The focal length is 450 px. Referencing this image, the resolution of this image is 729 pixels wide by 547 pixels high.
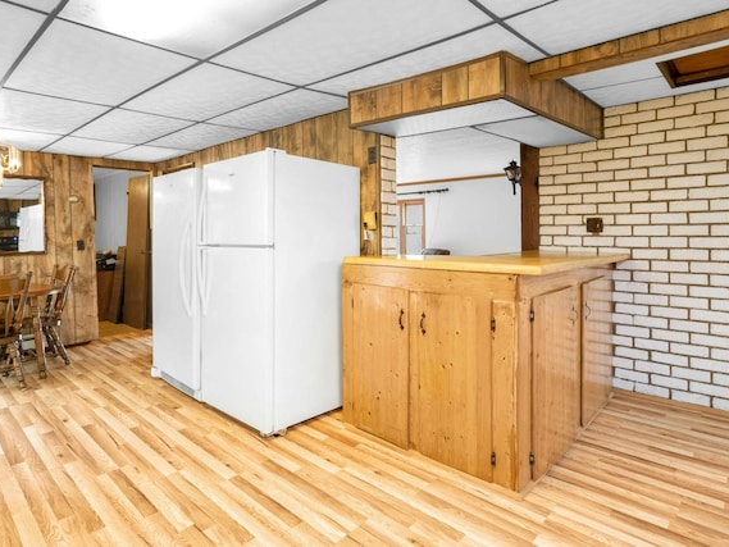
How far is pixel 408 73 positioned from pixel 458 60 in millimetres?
325

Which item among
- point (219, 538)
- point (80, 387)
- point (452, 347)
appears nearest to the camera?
point (219, 538)

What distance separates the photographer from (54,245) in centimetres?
514

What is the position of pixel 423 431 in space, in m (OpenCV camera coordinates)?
(0.32, 0.86, 2.49)

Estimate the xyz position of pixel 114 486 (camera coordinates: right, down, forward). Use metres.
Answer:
(-1.23, 1.05, 2.24)

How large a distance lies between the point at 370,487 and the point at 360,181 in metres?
2.12

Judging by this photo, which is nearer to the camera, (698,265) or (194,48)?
(194,48)

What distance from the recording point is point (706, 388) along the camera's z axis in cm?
315

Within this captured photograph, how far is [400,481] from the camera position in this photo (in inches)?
90.3

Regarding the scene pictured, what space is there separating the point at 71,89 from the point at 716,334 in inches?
181

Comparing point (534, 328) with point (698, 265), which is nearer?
point (534, 328)

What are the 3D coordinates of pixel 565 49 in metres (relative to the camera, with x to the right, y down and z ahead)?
(1.05, -1.17, 2.38)

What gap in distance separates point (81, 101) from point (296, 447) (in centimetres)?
284

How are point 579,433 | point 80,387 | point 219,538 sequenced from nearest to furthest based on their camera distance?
point 219,538 < point 579,433 < point 80,387

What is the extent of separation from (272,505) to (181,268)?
1.96 meters

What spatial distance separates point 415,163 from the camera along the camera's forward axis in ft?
22.0

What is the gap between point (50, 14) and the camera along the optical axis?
6.40ft

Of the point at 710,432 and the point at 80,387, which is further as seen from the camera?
the point at 80,387

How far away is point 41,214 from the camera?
5.13m

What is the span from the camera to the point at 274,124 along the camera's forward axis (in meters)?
4.04

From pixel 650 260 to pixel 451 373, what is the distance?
6.60 ft

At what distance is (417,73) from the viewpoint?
8.89ft

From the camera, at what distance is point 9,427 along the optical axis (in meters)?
2.93
